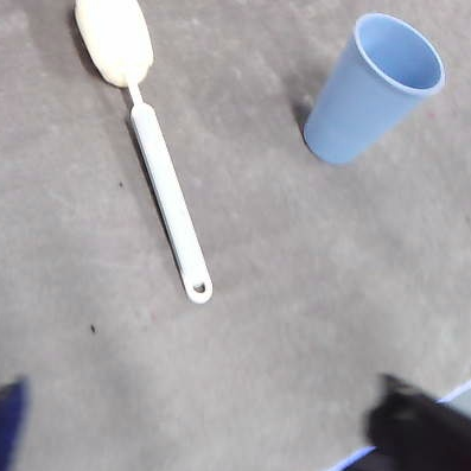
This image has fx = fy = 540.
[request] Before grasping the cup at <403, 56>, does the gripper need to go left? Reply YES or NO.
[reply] NO
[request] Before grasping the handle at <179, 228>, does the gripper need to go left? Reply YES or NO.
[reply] YES
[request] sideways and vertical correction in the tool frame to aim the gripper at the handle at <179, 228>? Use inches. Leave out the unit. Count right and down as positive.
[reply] -0.7, 1.0
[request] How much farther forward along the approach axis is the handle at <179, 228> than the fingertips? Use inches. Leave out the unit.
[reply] 10.4
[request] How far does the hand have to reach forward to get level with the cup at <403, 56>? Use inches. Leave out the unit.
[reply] 14.5
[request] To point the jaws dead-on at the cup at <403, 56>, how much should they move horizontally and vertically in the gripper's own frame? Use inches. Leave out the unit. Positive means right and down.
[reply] 6.5, -3.6
